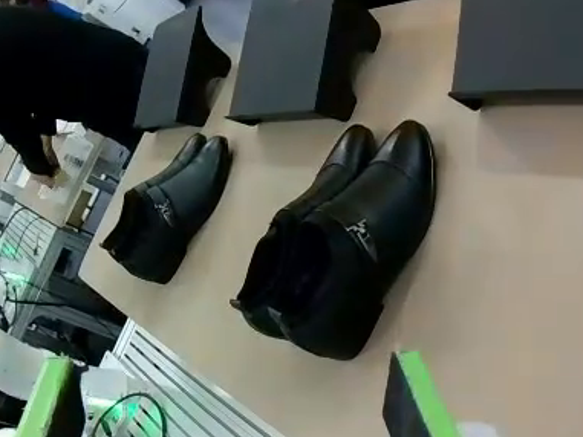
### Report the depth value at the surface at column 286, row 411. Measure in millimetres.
589

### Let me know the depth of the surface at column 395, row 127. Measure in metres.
0.670

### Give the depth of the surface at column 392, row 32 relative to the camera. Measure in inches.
29.4

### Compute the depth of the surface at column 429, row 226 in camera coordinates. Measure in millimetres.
564

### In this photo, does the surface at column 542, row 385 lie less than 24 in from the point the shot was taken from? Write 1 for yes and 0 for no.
1

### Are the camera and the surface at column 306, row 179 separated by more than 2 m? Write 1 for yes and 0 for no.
0

